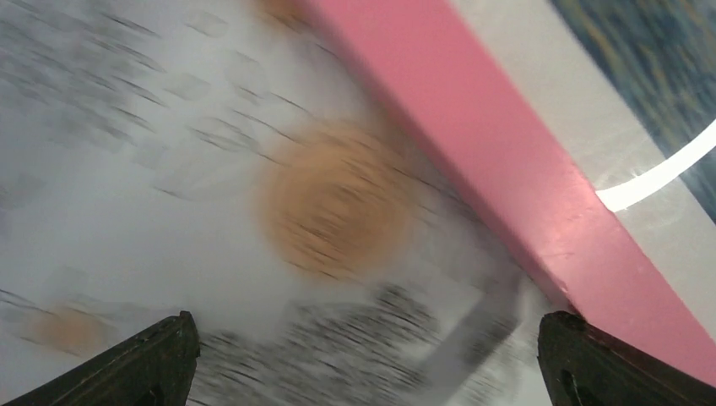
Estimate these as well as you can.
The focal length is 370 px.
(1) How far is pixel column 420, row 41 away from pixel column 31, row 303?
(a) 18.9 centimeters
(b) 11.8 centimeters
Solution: (b)
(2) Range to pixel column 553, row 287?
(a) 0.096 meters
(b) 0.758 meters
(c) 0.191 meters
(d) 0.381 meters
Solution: (a)
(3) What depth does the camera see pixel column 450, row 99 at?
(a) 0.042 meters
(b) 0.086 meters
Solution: (b)
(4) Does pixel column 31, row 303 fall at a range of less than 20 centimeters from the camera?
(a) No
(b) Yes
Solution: (b)
